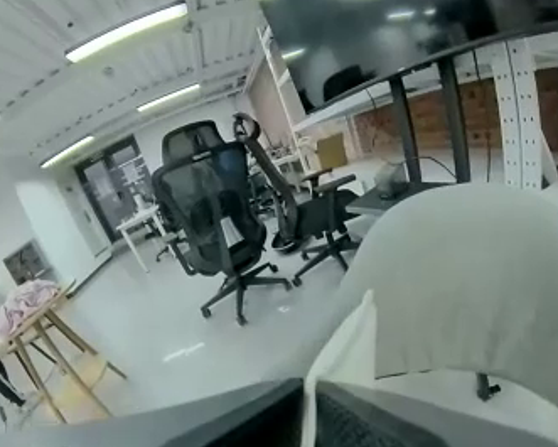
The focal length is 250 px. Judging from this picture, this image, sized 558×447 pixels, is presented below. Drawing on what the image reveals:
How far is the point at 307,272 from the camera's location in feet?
5.819

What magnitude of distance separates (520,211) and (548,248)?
0.051 m

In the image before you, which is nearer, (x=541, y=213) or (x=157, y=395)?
(x=541, y=213)

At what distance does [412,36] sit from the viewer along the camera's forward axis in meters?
0.531

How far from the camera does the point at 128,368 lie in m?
1.496

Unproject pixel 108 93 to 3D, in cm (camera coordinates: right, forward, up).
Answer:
(-278.9, 370.8, 216.0)

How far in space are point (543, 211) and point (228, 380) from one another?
132.9 cm

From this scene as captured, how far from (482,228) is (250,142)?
128.1 centimetres

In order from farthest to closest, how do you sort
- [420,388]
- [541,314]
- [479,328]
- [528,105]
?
[420,388], [528,105], [479,328], [541,314]

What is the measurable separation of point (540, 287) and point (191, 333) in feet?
6.008

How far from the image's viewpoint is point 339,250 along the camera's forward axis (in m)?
1.640

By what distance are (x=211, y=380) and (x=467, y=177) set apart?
1.430 m

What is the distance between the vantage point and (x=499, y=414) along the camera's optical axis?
468mm

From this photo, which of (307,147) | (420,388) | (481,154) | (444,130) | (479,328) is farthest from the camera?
(307,147)

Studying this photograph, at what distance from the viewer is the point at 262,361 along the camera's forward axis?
3.774 ft

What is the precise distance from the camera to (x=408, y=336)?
296 millimetres

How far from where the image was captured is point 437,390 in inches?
25.71

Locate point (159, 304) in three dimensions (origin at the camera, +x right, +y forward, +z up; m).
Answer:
(-1.158, 2.282, -0.739)

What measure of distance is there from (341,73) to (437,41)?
0.396 metres

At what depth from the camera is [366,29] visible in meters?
0.643

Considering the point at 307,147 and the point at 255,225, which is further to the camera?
the point at 307,147

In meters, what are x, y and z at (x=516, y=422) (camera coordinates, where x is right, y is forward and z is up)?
(0.699, 0.417, -0.578)

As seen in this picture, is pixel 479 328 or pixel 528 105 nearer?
pixel 479 328
